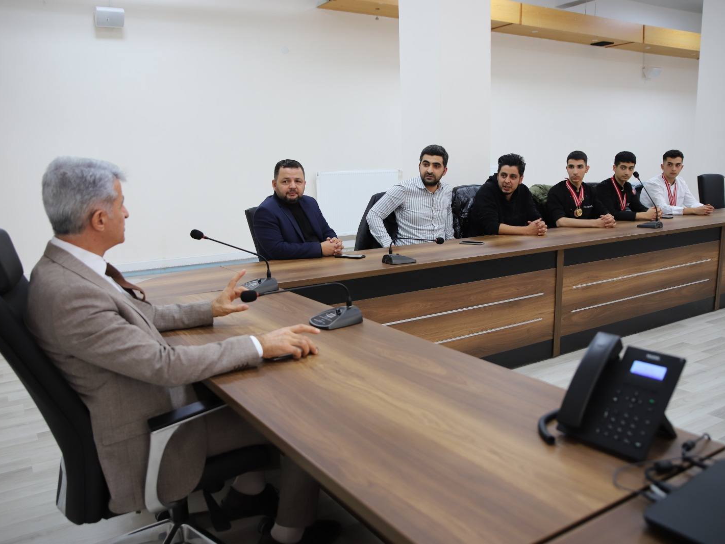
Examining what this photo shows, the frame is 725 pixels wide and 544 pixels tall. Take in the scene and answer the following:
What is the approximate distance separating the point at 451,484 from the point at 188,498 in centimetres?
99

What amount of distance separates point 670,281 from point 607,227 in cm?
61

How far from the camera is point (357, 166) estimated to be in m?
7.45

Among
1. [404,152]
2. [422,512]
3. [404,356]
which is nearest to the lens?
[422,512]

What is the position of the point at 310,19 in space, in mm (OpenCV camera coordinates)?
(-641, -3132, 6826)

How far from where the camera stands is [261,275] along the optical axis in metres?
2.70

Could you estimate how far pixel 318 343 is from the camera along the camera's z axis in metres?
1.66

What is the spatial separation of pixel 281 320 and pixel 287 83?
17.9 ft

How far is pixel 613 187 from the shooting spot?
15.8 ft

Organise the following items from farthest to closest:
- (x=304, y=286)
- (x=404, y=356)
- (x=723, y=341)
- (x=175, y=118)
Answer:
(x=175, y=118)
(x=723, y=341)
(x=304, y=286)
(x=404, y=356)

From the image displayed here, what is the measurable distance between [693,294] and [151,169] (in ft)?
17.6

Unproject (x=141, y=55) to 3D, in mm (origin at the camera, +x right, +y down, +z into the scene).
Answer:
(-2380, -2327, 5891)

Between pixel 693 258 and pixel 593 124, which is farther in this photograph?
pixel 593 124

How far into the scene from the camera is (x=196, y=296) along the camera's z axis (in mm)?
2338

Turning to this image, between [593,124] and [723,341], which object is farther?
[593,124]

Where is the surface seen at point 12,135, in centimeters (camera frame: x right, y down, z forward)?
(-349, -136, 544)

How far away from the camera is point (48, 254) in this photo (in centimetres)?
136

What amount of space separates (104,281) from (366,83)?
651 cm

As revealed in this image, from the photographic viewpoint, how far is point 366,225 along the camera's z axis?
395 centimetres

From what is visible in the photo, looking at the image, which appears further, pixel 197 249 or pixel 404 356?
pixel 197 249

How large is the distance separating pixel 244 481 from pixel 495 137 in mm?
7539

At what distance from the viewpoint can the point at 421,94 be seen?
4782mm

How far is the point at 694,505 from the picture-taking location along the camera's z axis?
2.53 ft
